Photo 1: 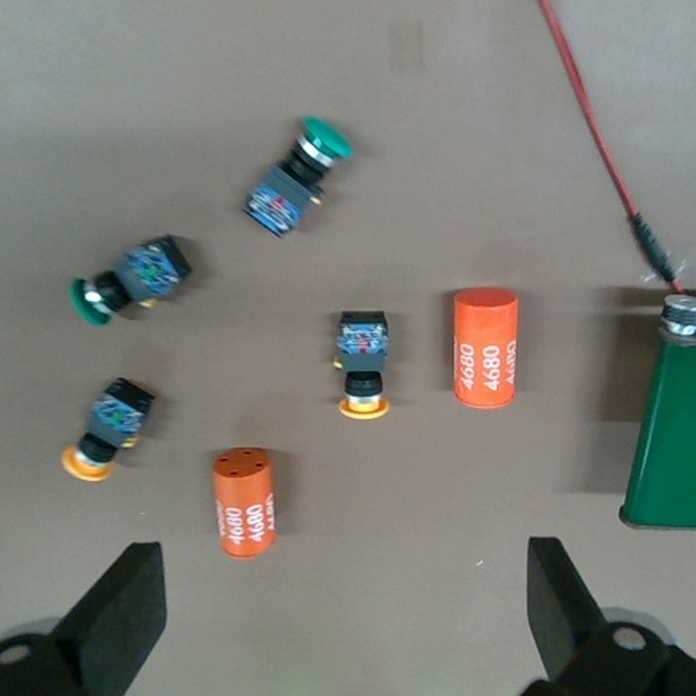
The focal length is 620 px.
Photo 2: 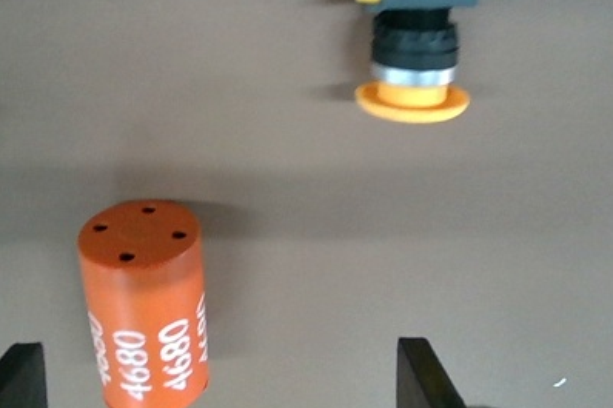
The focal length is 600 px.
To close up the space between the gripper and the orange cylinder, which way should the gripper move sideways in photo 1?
right
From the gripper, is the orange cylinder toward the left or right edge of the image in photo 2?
left
